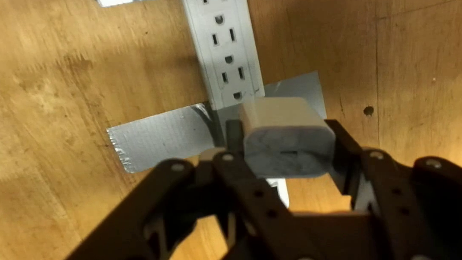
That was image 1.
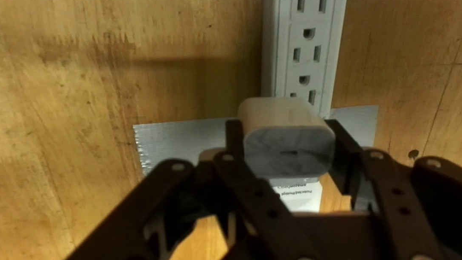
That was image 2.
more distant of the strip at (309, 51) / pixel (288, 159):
The strip at (309, 51)
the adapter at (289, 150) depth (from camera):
14.8 cm
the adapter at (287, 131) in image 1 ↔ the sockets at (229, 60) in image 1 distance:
11.0 cm
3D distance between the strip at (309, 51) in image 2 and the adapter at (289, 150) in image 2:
7.4 cm
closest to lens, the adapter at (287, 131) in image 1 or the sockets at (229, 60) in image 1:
The adapter
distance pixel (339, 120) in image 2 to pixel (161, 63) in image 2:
14.4 cm
